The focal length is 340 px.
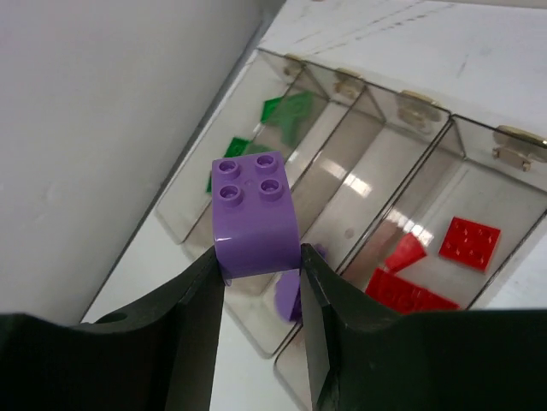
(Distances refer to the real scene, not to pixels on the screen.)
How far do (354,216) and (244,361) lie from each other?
17.9cm

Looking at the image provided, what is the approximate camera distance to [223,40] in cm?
57.7

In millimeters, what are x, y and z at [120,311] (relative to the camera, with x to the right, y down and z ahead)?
(-37, 25, 80)

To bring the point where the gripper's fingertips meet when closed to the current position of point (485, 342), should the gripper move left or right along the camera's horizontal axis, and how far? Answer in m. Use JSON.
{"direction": "right", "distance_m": 0.025}

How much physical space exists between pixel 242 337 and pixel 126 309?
28.5cm

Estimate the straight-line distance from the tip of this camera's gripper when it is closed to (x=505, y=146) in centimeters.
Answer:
18.3

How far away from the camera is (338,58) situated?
392mm

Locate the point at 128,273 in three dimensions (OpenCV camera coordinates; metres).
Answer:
(-0.214, 0.096, 0.492)

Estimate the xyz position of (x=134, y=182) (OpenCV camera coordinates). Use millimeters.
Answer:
(-240, -43, 575)

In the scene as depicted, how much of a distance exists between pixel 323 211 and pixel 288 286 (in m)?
0.098

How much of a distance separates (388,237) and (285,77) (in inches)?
9.27

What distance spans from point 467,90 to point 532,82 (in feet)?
0.152

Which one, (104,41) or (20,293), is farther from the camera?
(20,293)

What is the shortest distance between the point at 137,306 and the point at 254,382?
0.278m

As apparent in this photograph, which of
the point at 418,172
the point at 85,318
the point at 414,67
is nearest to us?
the point at 418,172

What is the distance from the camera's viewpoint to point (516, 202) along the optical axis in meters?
0.247

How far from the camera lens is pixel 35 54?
41.1cm

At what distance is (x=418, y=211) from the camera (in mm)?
285

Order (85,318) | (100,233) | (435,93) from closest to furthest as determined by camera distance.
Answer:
(435,93), (85,318), (100,233)

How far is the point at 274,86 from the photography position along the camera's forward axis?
16.70 inches

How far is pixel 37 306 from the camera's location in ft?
1.825

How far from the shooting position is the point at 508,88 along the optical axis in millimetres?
275

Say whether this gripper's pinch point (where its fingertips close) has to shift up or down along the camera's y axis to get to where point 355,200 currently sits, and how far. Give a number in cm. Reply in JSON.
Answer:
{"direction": "up", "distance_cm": 2.6}

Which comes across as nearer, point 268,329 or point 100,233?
point 268,329

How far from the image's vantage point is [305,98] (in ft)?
1.160

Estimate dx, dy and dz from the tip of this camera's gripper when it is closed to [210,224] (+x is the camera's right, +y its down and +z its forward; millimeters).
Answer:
(-63, -1, 209)

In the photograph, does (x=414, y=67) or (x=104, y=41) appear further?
(x=104, y=41)
